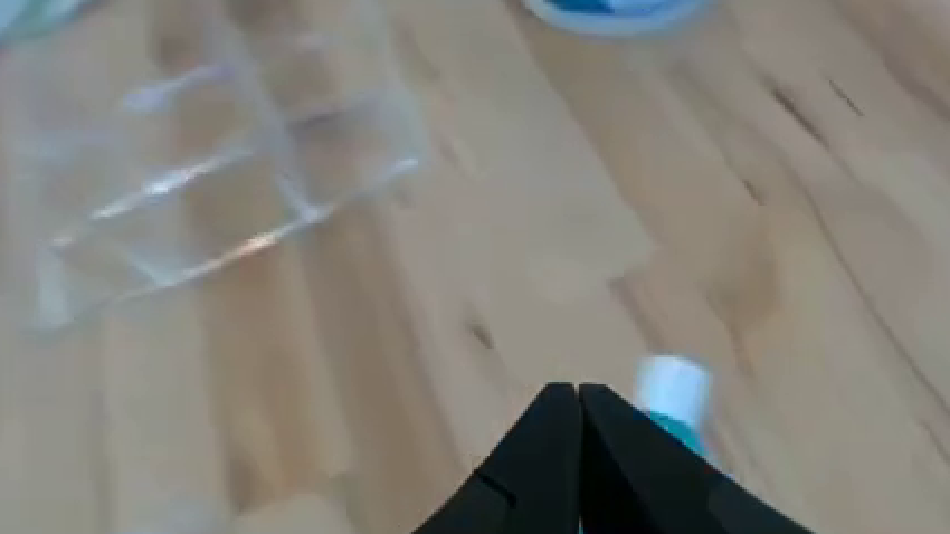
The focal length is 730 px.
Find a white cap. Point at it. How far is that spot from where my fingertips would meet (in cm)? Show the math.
Where the fingertips would meet: at (577, 410), depth ≈ 10.9 cm
White cap: at (673, 378), depth ≈ 24.1 cm
Forward = object depth - fingertip depth = 24.1 - 10.9 = 13.2 cm
Right of the fingertips ≈ 4.5 cm
Down from the fingertips ≈ 1.2 cm
Distance = sqrt(forward^2 + right^2 + down^2) = sqrt(13.2^2 + 4.5^2 + 1.2^2) = 14.0 cm
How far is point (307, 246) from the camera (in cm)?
30.2
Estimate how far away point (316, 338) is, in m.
0.279
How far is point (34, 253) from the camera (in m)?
0.326
